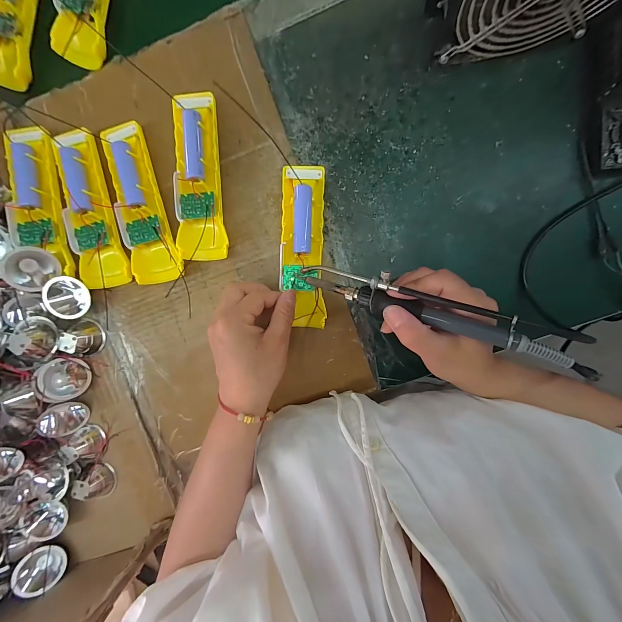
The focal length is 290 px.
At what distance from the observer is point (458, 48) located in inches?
9.76

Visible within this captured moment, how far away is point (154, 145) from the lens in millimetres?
299

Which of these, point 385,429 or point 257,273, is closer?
point 385,429

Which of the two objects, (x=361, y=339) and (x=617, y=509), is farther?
(x=361, y=339)

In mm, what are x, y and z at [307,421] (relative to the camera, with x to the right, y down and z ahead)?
(-3, 99, 258)

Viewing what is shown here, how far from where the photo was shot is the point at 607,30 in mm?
236

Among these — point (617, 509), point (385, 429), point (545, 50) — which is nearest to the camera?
point (617, 509)

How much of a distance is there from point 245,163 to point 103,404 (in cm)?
30.6

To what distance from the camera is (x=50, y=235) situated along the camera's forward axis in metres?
0.291

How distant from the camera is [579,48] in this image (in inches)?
9.79

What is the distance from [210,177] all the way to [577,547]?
0.371m

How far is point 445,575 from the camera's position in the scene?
145mm

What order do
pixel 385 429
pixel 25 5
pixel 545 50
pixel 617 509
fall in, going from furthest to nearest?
pixel 25 5 → pixel 545 50 → pixel 385 429 → pixel 617 509

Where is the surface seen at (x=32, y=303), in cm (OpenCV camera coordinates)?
(-30.2, -0.8, 31.1)

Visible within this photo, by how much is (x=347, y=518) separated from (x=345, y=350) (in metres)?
0.160

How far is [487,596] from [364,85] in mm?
391

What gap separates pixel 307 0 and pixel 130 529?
0.620 meters

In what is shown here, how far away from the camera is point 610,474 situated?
0.160 m

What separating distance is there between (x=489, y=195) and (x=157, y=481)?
1.514 ft

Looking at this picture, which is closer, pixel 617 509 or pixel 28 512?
pixel 617 509

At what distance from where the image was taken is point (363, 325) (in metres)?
0.317

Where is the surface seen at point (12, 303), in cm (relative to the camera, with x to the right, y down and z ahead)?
(-29.9, -0.7, 28.7)

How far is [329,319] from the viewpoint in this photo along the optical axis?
316 millimetres
